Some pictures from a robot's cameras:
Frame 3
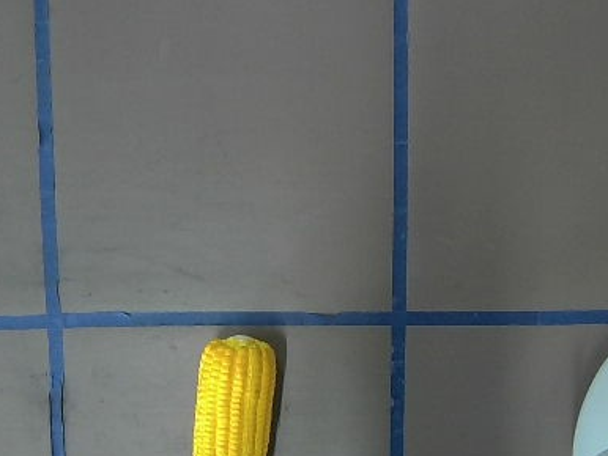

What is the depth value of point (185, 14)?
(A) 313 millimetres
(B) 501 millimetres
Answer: B
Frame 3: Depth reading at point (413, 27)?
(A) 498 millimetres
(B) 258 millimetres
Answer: A
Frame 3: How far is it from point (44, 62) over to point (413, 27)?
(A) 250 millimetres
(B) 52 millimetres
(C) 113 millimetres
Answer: A
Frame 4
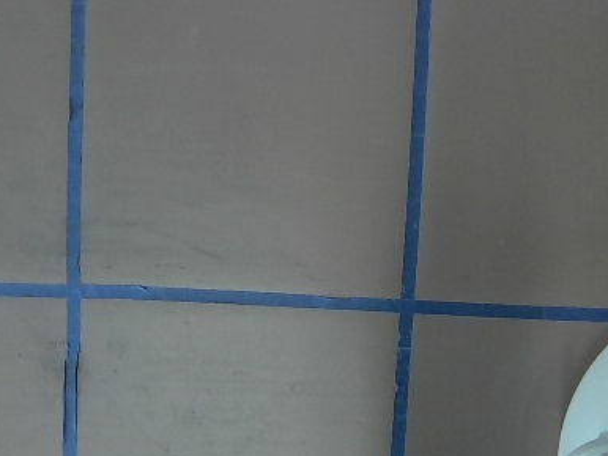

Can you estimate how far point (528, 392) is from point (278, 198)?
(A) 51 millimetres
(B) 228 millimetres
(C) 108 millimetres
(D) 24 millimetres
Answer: B
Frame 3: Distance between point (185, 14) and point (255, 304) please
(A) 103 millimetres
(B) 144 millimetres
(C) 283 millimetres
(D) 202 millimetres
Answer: D
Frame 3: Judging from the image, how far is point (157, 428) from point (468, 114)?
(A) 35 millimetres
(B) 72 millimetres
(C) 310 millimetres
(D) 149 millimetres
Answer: C
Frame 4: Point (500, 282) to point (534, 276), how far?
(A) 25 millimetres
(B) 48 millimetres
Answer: A
